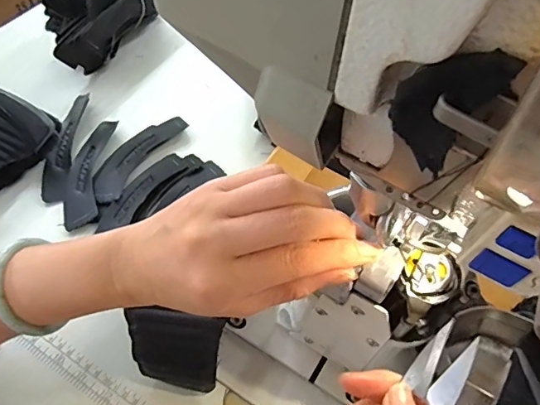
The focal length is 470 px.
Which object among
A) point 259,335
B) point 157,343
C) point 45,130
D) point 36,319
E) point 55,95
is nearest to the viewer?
point 36,319

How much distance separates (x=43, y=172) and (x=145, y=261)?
0.287 meters

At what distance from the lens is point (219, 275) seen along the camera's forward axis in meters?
0.205

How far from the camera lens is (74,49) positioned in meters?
0.513

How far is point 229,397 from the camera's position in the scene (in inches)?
14.52

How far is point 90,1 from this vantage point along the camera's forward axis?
0.502m

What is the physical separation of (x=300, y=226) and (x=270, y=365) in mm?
212

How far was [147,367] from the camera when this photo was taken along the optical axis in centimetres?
34.9

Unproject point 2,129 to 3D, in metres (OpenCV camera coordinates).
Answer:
(-0.265, -0.072, 0.459)

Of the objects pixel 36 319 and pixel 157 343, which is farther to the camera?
pixel 157 343

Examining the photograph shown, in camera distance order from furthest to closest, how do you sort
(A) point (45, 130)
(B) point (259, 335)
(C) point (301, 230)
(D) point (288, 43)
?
(A) point (45, 130), (B) point (259, 335), (C) point (301, 230), (D) point (288, 43)

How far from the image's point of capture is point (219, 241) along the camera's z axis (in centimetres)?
20.9

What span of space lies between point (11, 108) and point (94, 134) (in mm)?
81

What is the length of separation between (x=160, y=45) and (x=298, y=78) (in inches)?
20.16

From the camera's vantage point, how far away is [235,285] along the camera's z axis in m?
0.207

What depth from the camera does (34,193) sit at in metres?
0.450

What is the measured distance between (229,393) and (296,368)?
5.7 cm

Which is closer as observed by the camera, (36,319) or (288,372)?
(36,319)

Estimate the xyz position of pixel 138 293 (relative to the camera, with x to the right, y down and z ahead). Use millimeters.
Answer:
(-72, 50, 252)

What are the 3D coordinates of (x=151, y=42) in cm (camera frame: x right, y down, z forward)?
(-14.9, -19.8, 59.3)

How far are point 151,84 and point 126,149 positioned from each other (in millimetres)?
114

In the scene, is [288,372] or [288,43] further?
[288,372]

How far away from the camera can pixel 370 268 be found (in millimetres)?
239
